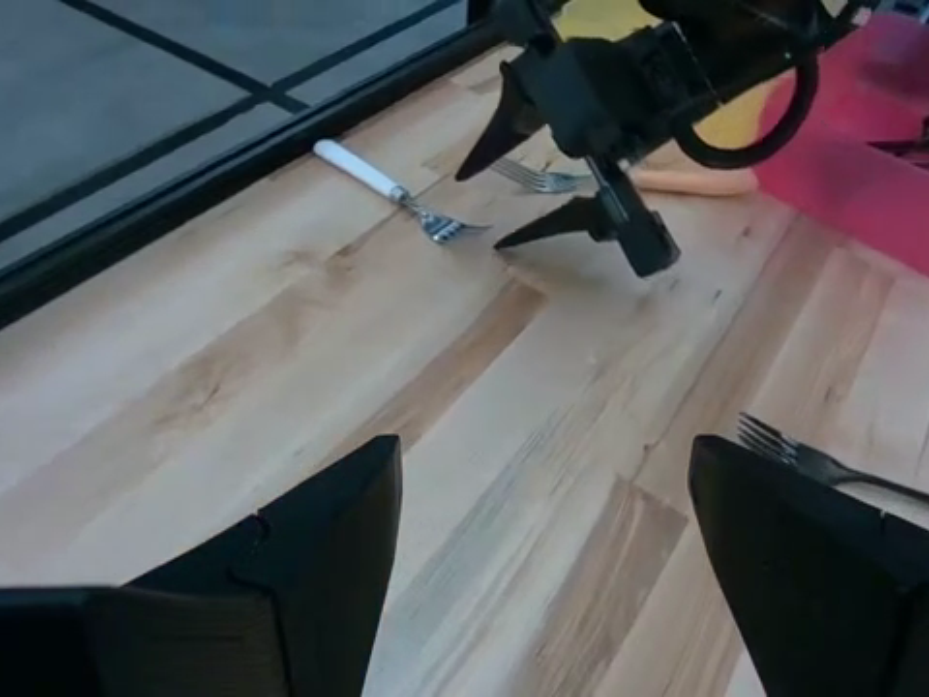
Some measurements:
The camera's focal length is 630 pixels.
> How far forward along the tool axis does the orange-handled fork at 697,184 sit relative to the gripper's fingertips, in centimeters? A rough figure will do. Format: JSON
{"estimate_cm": 39}
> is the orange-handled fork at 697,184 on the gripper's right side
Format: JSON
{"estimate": true}
